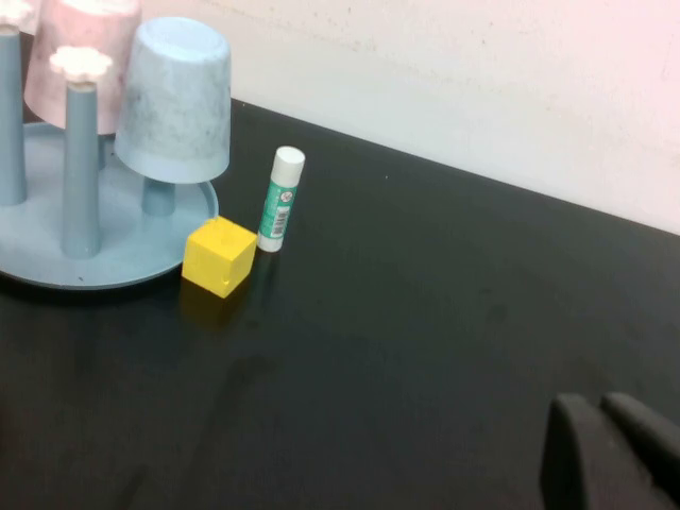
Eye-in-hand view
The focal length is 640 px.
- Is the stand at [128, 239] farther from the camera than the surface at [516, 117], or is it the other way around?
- the surface at [516, 117]
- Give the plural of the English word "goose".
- Geese
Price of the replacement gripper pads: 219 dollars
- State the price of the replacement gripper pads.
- 219 dollars
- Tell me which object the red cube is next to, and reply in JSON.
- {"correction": "The cube is yellow, not red.", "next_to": "glue stick"}
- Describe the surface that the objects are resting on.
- The objects are on a smooth black tabletop next to a white wall.
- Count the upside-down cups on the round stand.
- There are two upside-down cups on the stand.
